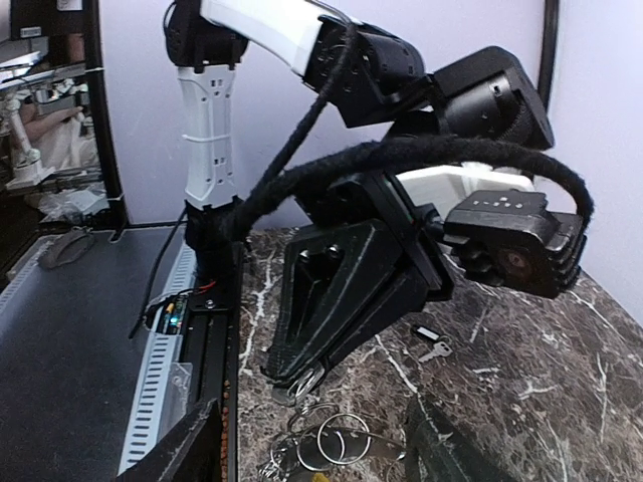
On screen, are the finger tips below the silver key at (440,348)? yes
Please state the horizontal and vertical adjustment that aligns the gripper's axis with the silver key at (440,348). 17.3cm to the right and 22.9cm down
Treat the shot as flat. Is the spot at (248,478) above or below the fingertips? below
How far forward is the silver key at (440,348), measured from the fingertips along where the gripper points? 26.4cm
